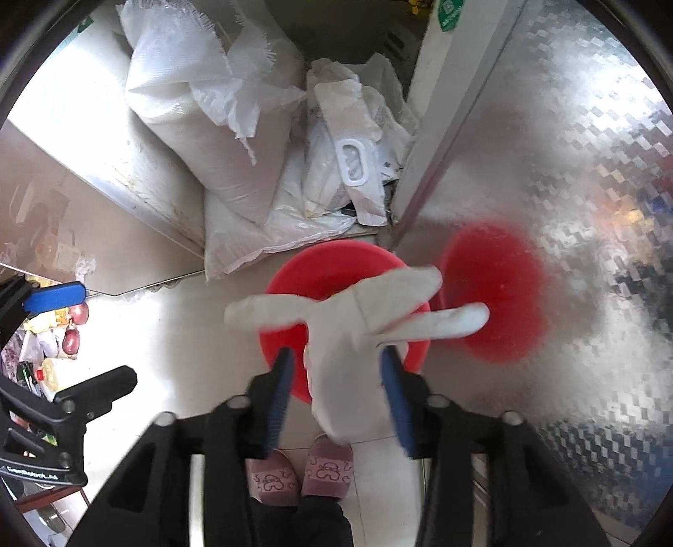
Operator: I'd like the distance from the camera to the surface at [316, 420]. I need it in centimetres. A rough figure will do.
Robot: 52cm
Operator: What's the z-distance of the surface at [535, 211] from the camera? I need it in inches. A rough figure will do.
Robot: 5in
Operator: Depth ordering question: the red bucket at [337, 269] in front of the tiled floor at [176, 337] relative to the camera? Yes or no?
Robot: Yes
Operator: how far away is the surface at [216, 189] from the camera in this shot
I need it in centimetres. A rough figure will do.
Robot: 35cm
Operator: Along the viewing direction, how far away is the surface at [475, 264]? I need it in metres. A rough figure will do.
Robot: 0.20m
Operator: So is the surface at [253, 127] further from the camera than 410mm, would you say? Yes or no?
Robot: No
